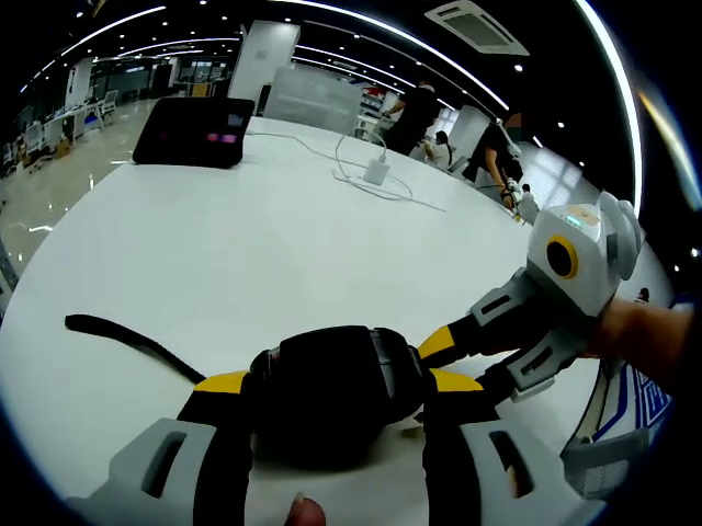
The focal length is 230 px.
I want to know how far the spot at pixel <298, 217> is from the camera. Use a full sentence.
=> The range from the camera to the spot at pixel <298, 217> is 11.8 inches.
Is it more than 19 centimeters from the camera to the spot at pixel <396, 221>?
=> Yes
